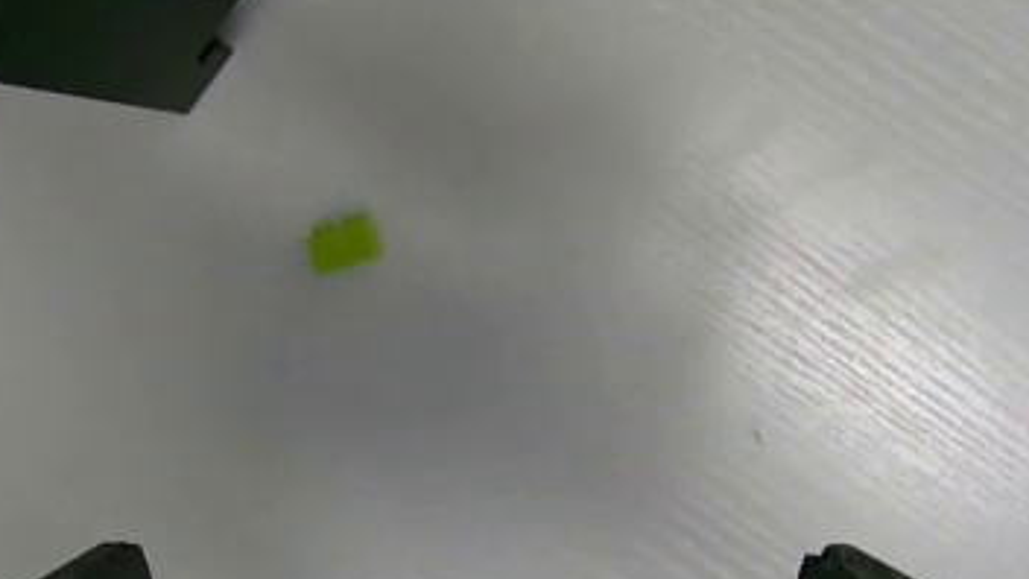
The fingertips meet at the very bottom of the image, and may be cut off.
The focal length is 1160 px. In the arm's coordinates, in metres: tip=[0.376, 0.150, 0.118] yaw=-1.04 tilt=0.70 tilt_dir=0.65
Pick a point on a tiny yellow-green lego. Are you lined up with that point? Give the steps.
Tiny yellow-green lego: at (343, 244)
Where the gripper would land if lowered straight down: (531, 397)
Offset right in the picture ≈ -0.045 m
Offset up in the picture ≈ 0.037 m
Picture right, in the arm's axes = (cos(yaw), sin(yaw)) = (cos(-1.04), sin(-1.04)) = (0.506, -0.862)
Picture up, in the arm's axes = (-sin(yaw), cos(yaw)) = (0.862, 0.506)
Move = offset right × picture right + offset up × picture up = -0.045 × (0.506, -0.862) + 0.037 × (0.862, 0.506) = (0.009, 0.058) m
Goal = tip + move = (0.376, 0.150) + (0.009, 0.058) = (0.385, 0.208) m
Length of the move = √(0.009² + 0.058²) = 0.059 m
Lined up (within 0.02 m)? 0.059 ≥ 0.02, so no
